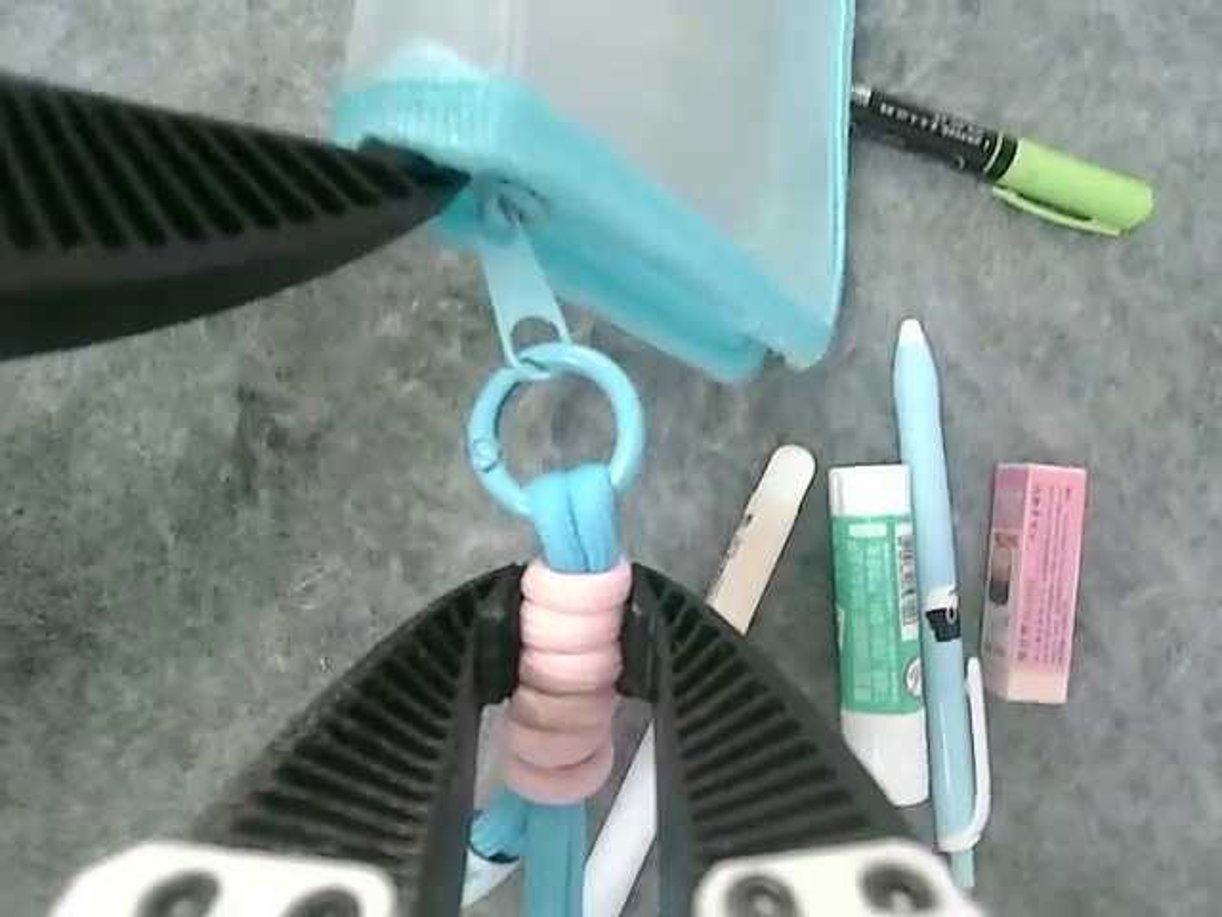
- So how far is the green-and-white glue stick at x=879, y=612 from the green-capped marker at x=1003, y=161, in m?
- 0.125 m
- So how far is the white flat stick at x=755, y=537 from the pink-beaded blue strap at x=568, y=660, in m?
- 0.105 m
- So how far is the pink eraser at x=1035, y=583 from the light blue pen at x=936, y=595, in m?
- 0.026 m
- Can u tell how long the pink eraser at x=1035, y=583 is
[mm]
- 61 mm
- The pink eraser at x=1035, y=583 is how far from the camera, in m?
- 0.220 m
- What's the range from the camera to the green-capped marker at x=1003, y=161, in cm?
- 23.1 cm
